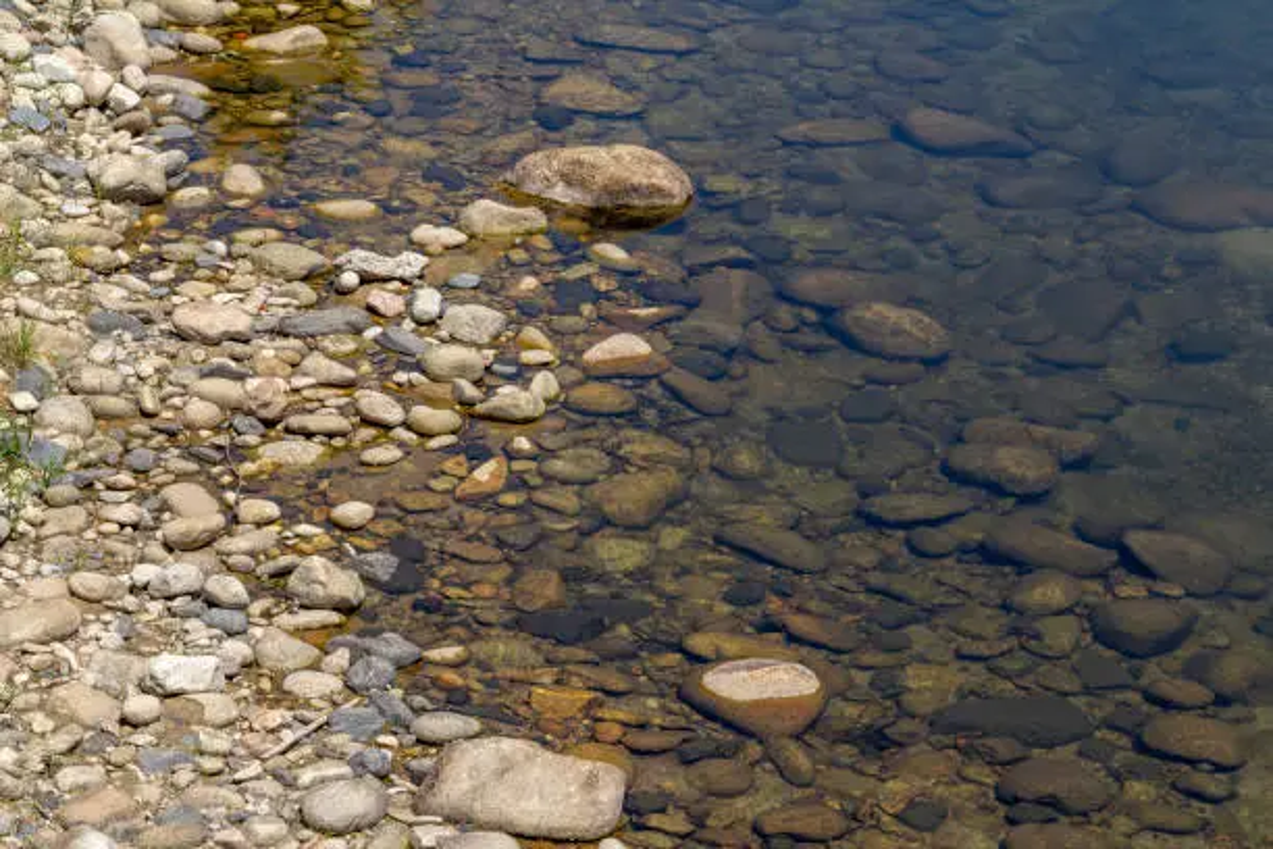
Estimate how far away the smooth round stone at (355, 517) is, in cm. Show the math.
Opposite edges: (328, 515), (375, 515)
Real span ~ 21.2 cm
Apparent span = 375 - 328 = 47 px
Focal length ~ 1510 px
Depth = focal length * real span / apparent span = 1510 * 21.2 / 47 = 681.1 cm
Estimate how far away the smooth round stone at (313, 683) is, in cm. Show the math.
Opposite edges: (281, 685), (344, 685)
Real span ~ 24.0 cm
Apparent span = 344 - 281 = 63 px
Depth = focal length * real span / apparent span = 1510 * 24.0 / 63 = 575.2 cm
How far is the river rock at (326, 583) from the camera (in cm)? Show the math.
Opposite edges: (286, 584), (365, 585)
Real span ~ 32.9 cm
Apparent span = sqrt((365 - 286)**2 + (585 - 584)**2) = 79 px
Depth = focal length * real span / apparent span = 1510 * 32.9 / 79 = 628.8 cm
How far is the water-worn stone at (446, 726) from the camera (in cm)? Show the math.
Opposite edges: (409, 727), (482, 727)
Real span ~ 27.7 cm
Apparent span = 482 - 409 = 73 px
Depth = focal length * real span / apparent span = 1510 * 27.7 / 73 = 573.0 cm
